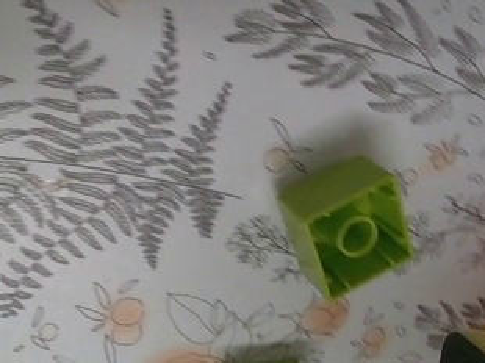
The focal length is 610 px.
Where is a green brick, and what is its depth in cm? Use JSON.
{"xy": [344, 216], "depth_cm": 18.3}
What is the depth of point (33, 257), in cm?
17.6
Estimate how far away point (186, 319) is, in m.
0.199
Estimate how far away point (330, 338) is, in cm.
22.2
